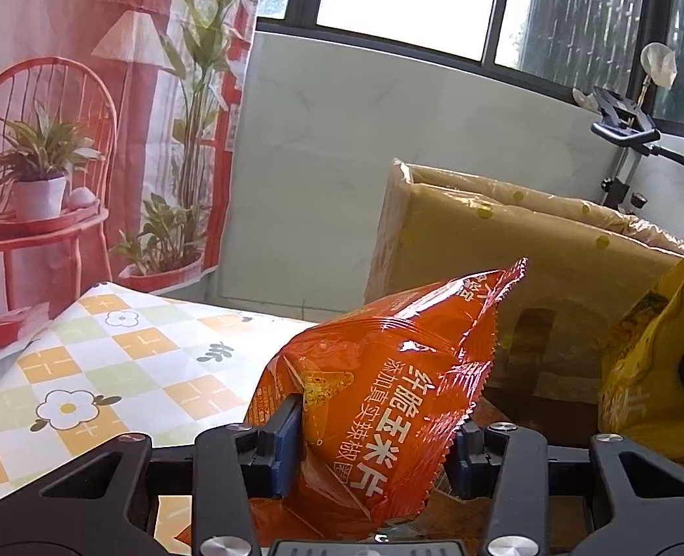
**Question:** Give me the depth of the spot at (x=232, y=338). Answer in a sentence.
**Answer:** The spot at (x=232, y=338) sits about 0.500 m away.

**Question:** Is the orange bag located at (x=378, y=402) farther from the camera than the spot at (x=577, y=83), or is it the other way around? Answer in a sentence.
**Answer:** I think the spot at (x=577, y=83).

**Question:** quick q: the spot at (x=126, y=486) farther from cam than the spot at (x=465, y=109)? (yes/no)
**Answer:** no

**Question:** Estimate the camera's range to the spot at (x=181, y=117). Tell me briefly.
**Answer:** 1.172 m from the camera.

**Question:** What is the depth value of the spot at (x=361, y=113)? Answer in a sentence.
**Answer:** Its depth is about 1.578 m.

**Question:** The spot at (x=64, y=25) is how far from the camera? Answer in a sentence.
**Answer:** I'd estimate 0.759 m.

